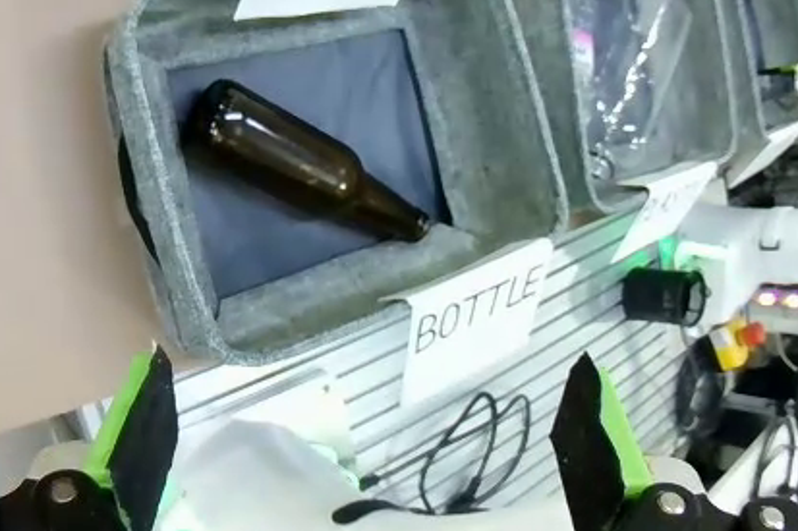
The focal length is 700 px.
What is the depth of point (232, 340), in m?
0.43
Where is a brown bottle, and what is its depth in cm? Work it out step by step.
Position in the image: (234, 130)
Endpoints: (291, 206), (328, 135)
Size in pixels = √((328 − 291)² + (206 − 135)²) = 80 px
Actual size ≈ 5.2 cm
Depth = focal length × actual size / size in pixels = 700 × 5.2 / 80 = 45.5 cm
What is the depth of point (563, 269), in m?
0.88
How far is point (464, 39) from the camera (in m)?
0.54
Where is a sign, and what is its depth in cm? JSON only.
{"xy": [472, 321], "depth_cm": 46.9}
